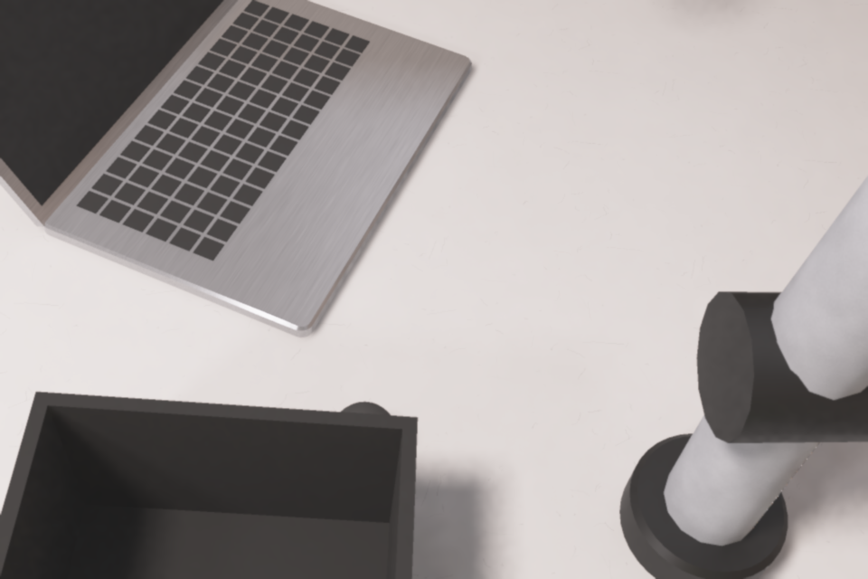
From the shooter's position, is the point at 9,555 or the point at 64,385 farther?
the point at 64,385

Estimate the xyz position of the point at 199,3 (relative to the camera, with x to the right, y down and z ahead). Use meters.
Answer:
(-0.193, -0.236, 0.888)

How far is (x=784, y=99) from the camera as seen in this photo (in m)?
0.93

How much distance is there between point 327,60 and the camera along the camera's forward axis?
2.920 ft

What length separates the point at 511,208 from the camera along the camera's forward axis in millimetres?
828

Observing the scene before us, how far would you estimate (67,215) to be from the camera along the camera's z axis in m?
0.77

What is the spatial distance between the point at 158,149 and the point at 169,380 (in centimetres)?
19.9

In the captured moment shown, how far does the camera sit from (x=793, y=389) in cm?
49.6

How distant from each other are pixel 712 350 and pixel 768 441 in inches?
2.08

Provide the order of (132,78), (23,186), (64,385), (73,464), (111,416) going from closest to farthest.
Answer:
(111,416) → (73,464) → (64,385) → (23,186) → (132,78)

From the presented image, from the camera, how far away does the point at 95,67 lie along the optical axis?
0.80 m

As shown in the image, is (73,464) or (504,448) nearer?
(73,464)

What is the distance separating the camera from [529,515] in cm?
67.6

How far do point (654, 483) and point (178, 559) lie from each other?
28.9 centimetres

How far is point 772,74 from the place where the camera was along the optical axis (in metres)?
0.95

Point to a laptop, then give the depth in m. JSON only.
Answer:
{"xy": [216, 138], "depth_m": 0.827}

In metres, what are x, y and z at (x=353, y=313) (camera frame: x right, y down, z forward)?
(-0.056, 0.017, 0.756)

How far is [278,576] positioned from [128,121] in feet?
1.25
